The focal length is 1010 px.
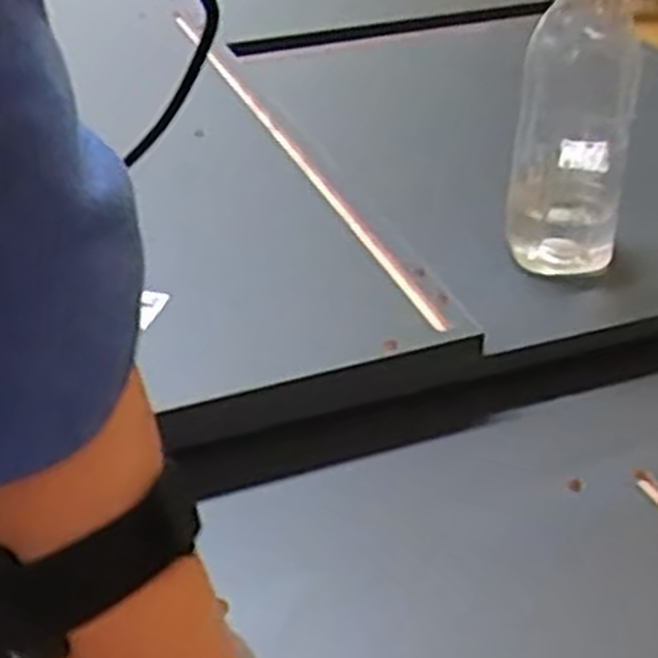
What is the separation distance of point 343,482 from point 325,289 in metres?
0.17

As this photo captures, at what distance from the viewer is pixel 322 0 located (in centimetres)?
162.6

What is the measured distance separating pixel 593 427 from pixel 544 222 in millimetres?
167

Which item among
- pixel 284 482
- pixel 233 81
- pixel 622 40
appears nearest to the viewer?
pixel 284 482

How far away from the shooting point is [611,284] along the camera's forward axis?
0.72 meters

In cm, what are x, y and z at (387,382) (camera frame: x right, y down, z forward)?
(3.7, 3.4, 64.3)

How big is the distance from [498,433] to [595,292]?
0.469ft

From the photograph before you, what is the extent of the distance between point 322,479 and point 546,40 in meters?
0.33

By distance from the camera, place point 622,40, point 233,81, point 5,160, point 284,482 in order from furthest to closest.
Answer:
point 233,81
point 622,40
point 284,482
point 5,160

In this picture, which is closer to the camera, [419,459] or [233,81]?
[419,459]

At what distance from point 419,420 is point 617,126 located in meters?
0.24

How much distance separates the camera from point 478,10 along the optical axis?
4.287 ft

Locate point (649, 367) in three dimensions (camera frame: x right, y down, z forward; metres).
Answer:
(0.222, 0.026, 0.708)

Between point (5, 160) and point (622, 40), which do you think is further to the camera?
point (622, 40)

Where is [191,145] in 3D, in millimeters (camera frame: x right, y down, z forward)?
(-125, -166, 908)

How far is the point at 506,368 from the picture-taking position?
672 mm

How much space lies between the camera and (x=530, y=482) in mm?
619

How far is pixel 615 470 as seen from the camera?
23.91 inches

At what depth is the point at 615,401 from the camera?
67.9 cm

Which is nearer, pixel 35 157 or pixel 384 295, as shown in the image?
pixel 35 157

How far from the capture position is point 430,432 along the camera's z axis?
2.180 feet

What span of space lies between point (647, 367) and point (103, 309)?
53.6cm

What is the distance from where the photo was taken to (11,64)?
226 mm
